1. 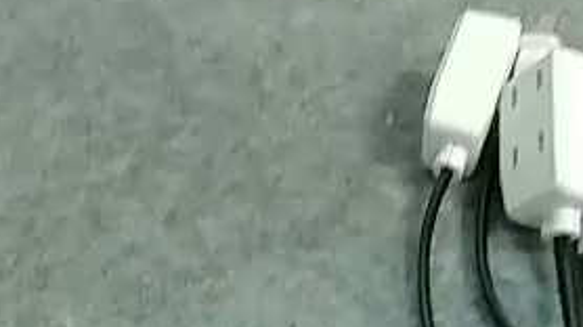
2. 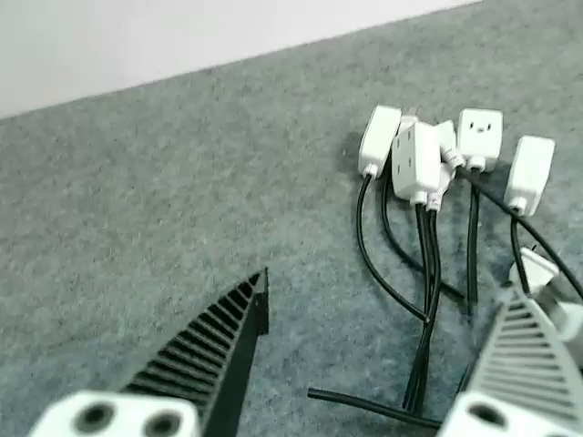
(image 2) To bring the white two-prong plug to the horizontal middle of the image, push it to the left.
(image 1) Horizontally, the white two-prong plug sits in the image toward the right.
